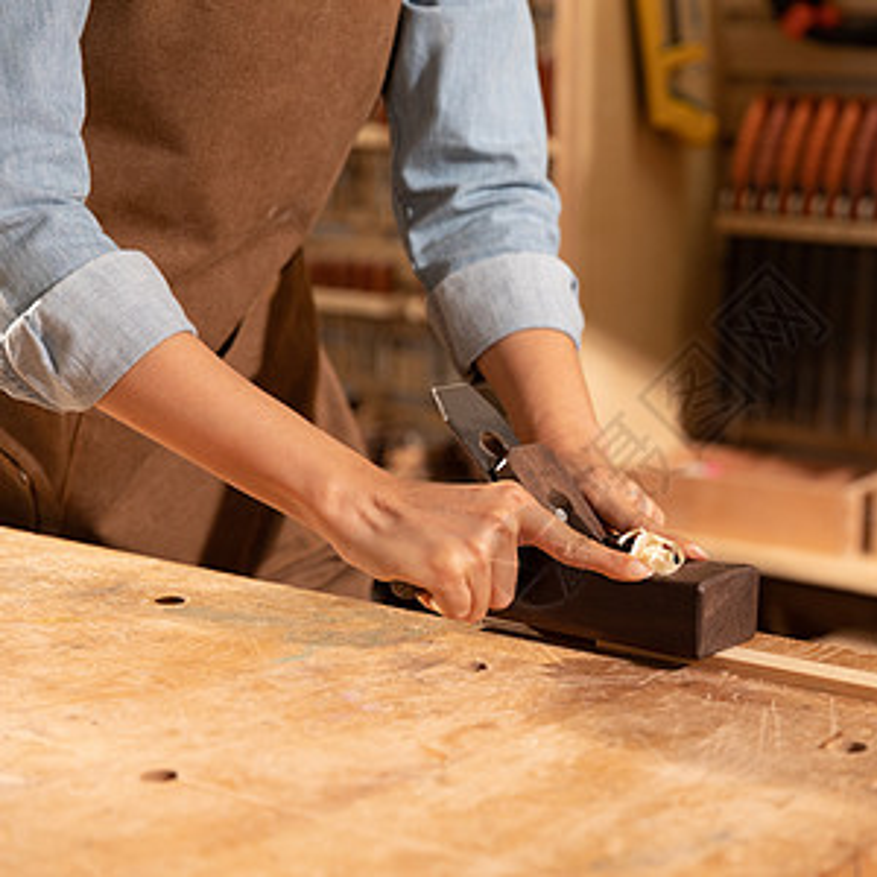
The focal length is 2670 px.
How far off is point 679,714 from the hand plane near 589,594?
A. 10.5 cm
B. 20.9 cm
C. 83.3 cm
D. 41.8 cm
A.
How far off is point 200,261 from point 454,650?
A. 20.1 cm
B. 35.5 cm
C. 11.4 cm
B.
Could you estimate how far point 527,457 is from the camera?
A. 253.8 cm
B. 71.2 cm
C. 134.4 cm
C.
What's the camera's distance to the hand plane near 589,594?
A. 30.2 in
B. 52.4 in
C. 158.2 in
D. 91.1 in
B.
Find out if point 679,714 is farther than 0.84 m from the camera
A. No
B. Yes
B.
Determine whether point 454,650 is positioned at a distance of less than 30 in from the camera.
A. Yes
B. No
B.
